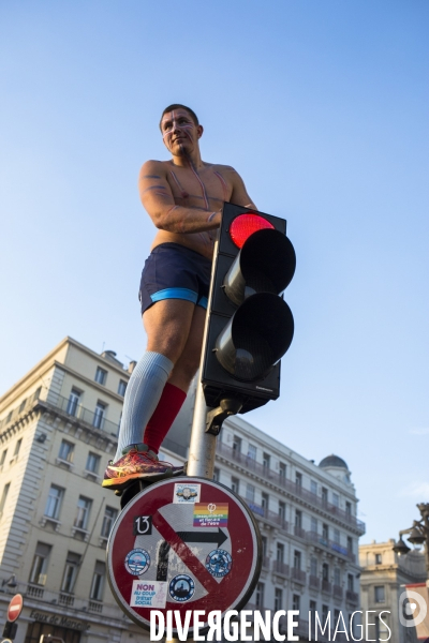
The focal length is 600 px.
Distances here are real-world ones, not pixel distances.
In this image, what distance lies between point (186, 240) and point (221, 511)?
5.23ft

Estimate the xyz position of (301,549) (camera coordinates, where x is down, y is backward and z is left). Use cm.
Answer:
(1545, -4072, -593)

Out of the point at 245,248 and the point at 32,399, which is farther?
the point at 32,399

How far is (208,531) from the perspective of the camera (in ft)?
7.04

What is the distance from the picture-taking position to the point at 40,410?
1130 inches

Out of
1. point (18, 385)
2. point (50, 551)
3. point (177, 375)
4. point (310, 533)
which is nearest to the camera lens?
point (177, 375)

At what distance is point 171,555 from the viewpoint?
2123mm

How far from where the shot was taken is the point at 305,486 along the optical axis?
43344mm

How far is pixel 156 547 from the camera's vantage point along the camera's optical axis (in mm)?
2139

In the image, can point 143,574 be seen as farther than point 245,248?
No

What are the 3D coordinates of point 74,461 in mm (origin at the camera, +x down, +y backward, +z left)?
(6801, -29188, 6801)

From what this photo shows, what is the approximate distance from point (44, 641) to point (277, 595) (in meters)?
33.1

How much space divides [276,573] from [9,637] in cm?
2989

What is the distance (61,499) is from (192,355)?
2724 cm

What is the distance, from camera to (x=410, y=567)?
62.6m

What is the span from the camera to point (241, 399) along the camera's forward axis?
2432 mm

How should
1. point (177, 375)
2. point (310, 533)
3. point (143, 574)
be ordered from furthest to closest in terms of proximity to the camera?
point (310, 533), point (177, 375), point (143, 574)

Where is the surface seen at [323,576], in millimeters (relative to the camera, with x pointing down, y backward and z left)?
(17770, -41906, -7594)

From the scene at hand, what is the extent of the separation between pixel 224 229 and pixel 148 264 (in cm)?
64

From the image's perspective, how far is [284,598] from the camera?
37094 millimetres

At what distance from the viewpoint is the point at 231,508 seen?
2.17 metres

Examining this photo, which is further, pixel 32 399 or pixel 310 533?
pixel 310 533

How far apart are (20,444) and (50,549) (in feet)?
17.5
